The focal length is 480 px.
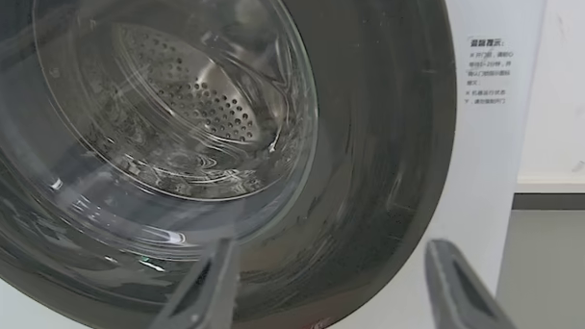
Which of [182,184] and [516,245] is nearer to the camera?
[182,184]

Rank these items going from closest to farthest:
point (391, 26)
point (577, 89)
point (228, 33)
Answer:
point (391, 26)
point (228, 33)
point (577, 89)

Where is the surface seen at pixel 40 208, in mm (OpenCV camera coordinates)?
(-243, 43, 472)

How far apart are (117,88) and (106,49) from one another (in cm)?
3.6

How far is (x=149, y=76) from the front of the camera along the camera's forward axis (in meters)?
0.455

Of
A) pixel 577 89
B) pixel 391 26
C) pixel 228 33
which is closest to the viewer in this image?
pixel 391 26

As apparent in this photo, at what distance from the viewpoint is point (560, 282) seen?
81.2 cm

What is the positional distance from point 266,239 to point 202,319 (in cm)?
35.1

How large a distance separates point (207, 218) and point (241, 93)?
12.9cm

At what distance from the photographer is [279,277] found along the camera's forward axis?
1.419 feet

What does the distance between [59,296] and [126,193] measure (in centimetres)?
12.9

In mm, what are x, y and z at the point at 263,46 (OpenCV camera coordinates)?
(-24, -97, 412)

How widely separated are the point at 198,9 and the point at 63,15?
119 mm

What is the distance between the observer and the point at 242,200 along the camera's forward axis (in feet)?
1.569

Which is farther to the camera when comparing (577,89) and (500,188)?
(577,89)

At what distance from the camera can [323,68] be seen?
1.124 feet

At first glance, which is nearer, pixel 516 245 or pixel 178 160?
pixel 178 160

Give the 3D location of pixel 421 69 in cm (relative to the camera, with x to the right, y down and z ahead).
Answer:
(8.2, -6.0, 30.7)

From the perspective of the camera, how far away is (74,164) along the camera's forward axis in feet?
1.587

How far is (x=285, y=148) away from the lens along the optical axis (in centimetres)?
44.6

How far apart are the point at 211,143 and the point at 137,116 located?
7.3 centimetres

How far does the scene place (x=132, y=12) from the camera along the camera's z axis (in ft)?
1.374

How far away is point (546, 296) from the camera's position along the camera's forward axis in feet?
2.579
